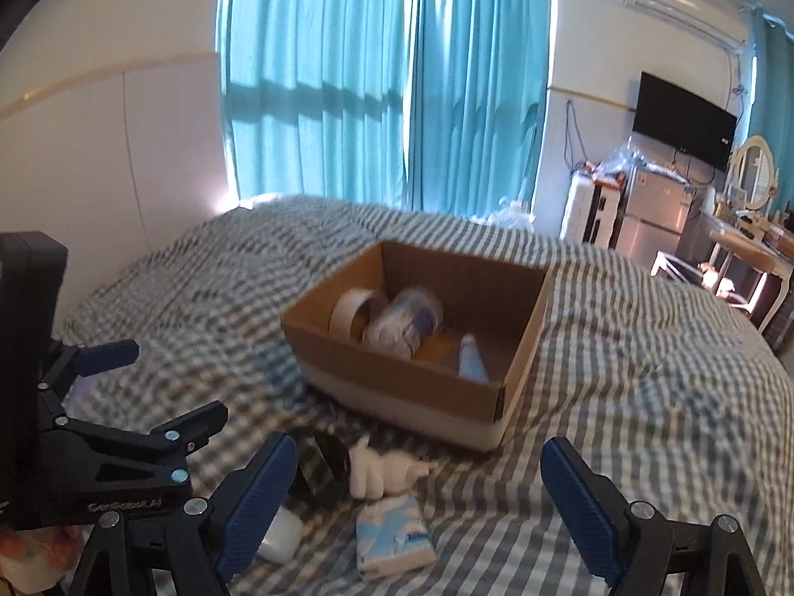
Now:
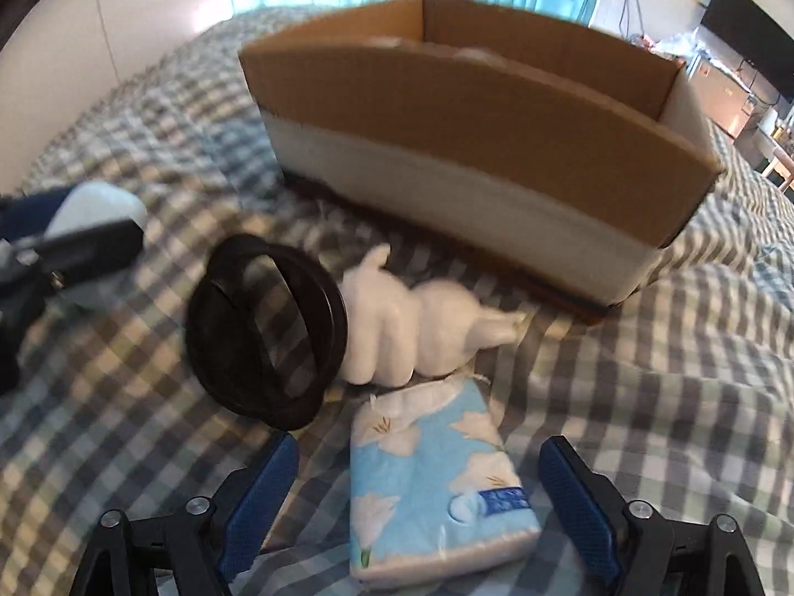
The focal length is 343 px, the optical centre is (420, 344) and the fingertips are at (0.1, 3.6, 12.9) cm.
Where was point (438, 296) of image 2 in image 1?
[392, 458]
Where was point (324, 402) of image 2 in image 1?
[342, 510]
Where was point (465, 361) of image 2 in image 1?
[410, 485]
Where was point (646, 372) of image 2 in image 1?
[500, 482]
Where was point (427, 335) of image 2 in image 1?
[387, 476]
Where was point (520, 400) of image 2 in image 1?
[441, 503]
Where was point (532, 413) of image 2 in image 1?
[448, 509]
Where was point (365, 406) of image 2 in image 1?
[362, 510]
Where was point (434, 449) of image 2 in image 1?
[391, 522]
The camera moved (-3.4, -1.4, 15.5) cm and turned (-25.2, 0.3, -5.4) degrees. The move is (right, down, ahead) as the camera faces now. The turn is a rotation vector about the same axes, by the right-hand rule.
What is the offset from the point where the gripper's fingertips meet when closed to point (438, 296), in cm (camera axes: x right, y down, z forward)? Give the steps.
Same point in image 1: (392, 458)
Lens distortion: small
Without the rotation = (392, 458) rotated by (25.2, -0.3, 5.4) degrees = (388, 300)
Shift in x = 388 - 438 = -50 px
Pixels from centre = 388 - 420 = -32 px
Depth = (focal length * move right - pixels from centre * move ahead) / shift = (343 * (-3.4) - (-32) * 15.5) / (-50) = (-1166.2 - (-496)) / (-50) = -670.2 / (-50) = 13.4 cm
Right of the camera = (x - centre x) * depth / focal length = (438 - 420) * 13.4 / 343 = 0.7 cm
Down from the camera = (y - centre y) * depth / focal length = (296 - 344) * 13.4 / 343 = -1.9 cm
Offset = (right, down, depth) - fingertips = (0.7, -1.9, 13.4) - (0.1, 3.6, 12.9) = (0.6, -5.5, 0.5) cm
Between the fingers? no
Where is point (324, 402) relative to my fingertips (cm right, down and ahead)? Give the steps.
Same point in image 1: (342, 510)
Lens distortion: too large to triangulate
Estimated depth: about 14.2 cm
Right of the camera: about -4.1 cm
Down from the camera: about 2.5 cm
Offset = (right, down, depth) - fingertips = (-4.1, 2.5, 14.2) - (0.1, 3.6, 12.9) = (-4.2, -1.1, 1.3) cm
Between the fingers? no
